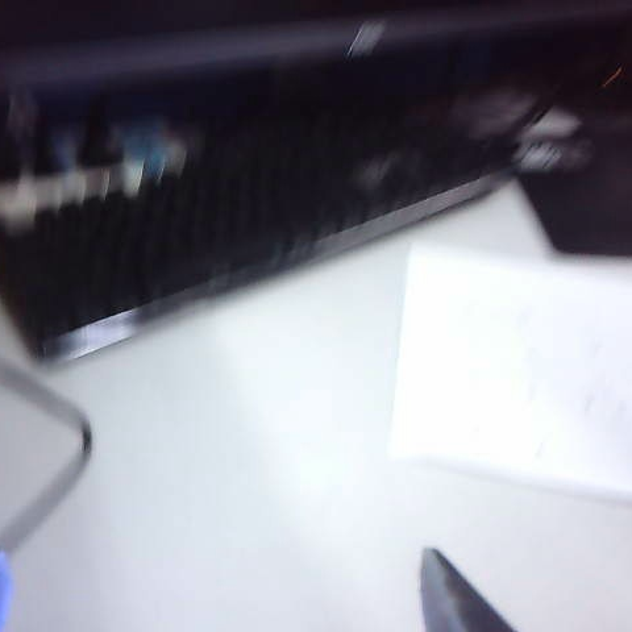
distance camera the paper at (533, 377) 38.9 centimeters.
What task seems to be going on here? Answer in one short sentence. The camera seems to be moving over a desk, but the blur makes the exact task unclear.
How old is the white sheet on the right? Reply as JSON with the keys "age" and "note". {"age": null, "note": "The photo can't show how old the sheet is."}
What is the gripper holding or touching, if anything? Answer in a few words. Nothing that can be seen.
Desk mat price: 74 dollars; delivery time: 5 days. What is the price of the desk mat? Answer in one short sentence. The desk mat costs 74 dollars.
